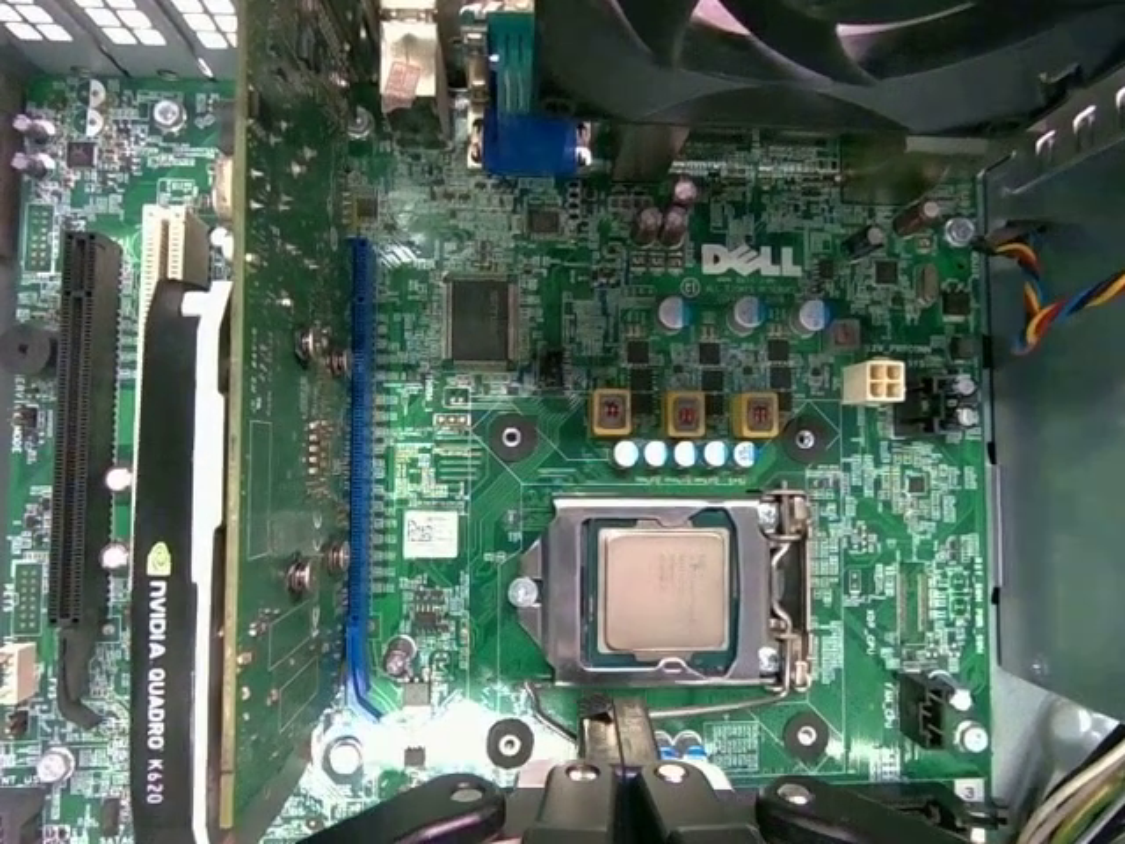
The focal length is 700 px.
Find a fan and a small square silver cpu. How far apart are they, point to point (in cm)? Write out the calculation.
Fan: at (834, 65), depth ≈ 12.2 cm
Small square silver cpu: at (661, 575), depth ≈ 16.9 cm
Offset across the image ≈ 10.3 cm
Depth offset = 16.9 − 12.2 = 4.7 cm
Total distance = √(offset across the image² + depth offset²) = √(10.3² + 4.7²) = 11.3 cm
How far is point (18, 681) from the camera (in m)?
0.158
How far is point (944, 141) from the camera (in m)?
0.152
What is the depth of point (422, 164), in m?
0.176
